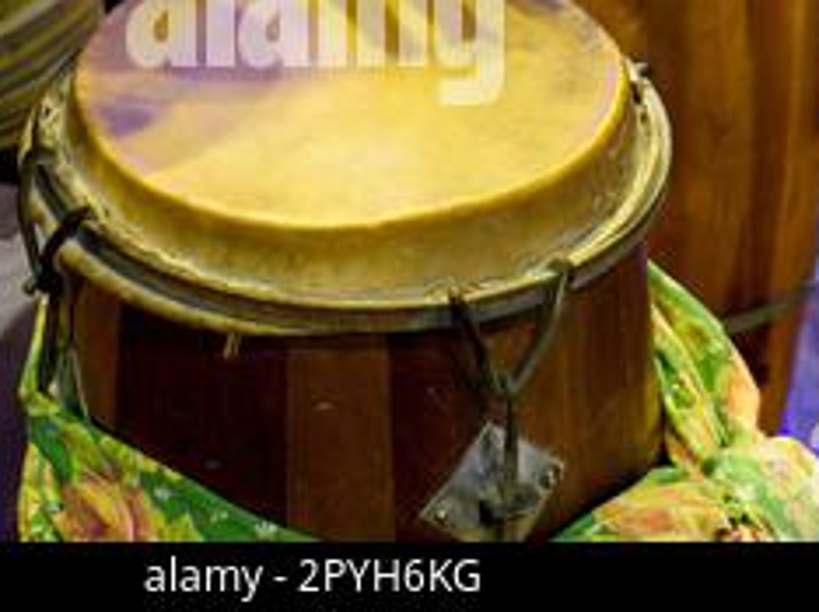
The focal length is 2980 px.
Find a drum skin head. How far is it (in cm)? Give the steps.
Location: (355, 138)
Edge pixels: (33, 131), (663, 138)
Apparent size = √((663 - 33)² + (138 - 131)²) = 630 px
Actual size ≈ 29.0 cm
Distance = focal length × actual size / apparent size = 2980 × 29.0 / 630 = 137.2 cm
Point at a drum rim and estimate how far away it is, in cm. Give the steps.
Location: (358, 312)
Edge pixels: (57, 257), (645, 236)
Apparent size = √((645 - 57)² + (257 - 236)²) = 588 px
Actual size ≈ 26.5 cm
Distance = focal length × actual size / apparent size = 2980 × 26.5 / 588 = 134.3 cm
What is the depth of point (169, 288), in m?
1.336
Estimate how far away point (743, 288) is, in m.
1.872
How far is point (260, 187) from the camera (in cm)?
134.4
